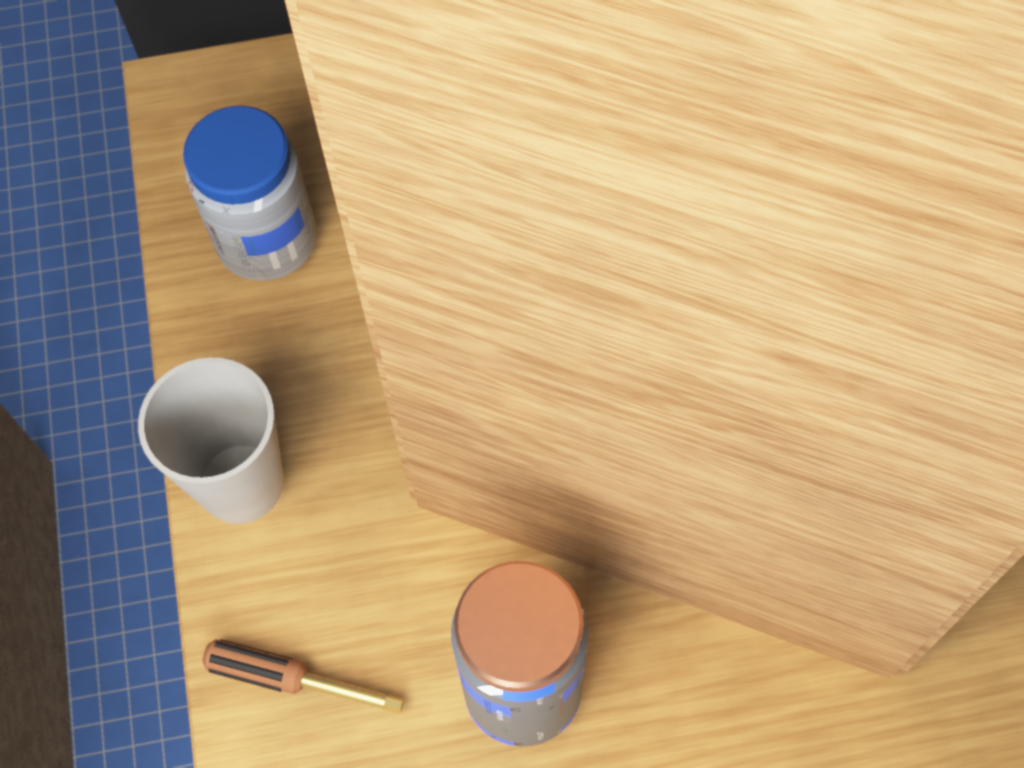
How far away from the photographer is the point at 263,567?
87.6 centimetres

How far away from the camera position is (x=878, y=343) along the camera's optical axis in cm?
50.7

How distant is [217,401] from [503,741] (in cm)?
25.0

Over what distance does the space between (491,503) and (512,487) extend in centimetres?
4.2

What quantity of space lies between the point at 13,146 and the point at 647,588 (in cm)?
122.7

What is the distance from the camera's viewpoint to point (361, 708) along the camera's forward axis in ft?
2.763

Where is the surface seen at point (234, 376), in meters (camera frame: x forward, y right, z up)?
(0.827, -0.153, 0.004)

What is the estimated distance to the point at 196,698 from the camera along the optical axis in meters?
0.846

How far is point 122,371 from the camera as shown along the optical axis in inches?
66.10

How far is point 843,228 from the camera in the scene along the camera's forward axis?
1.484ft

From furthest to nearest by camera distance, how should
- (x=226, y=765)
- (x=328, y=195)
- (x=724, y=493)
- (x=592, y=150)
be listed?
(x=328, y=195) > (x=226, y=765) > (x=724, y=493) > (x=592, y=150)

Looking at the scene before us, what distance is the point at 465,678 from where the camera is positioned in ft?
2.386

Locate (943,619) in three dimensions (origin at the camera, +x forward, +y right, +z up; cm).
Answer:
(72.4, 20.9, -11.4)

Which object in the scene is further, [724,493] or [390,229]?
[724,493]

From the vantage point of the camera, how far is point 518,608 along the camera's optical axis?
2.333ft

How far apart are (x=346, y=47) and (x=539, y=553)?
0.463 m

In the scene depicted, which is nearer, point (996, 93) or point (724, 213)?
point (996, 93)

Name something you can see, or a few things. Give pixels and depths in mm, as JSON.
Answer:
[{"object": "jar", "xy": [250, 192], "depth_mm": 855}]
